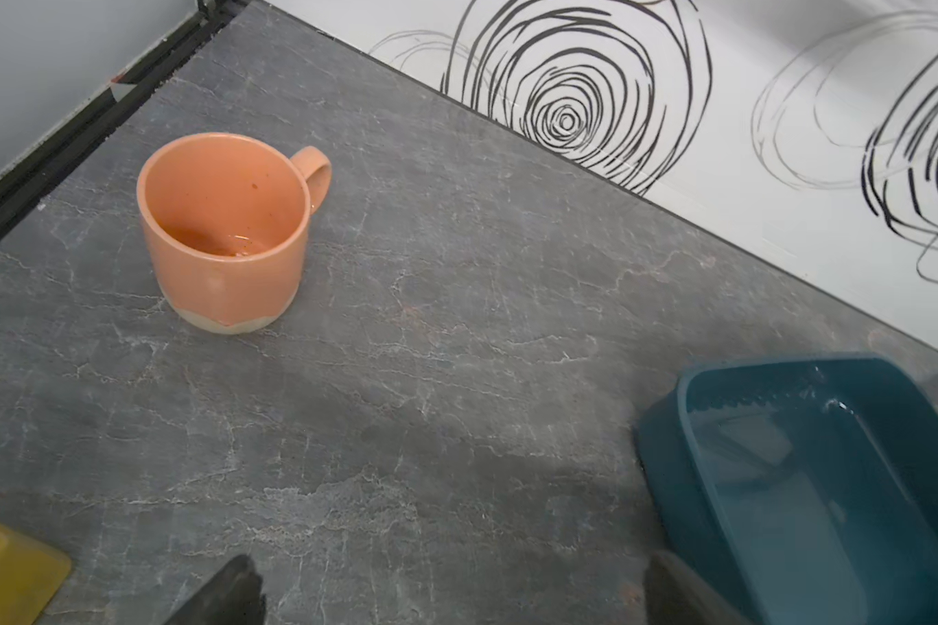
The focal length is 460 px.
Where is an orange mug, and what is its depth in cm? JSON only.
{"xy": [228, 197], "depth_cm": 30.7}
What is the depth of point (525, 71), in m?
0.554
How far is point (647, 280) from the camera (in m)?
0.512
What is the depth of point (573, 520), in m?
0.341
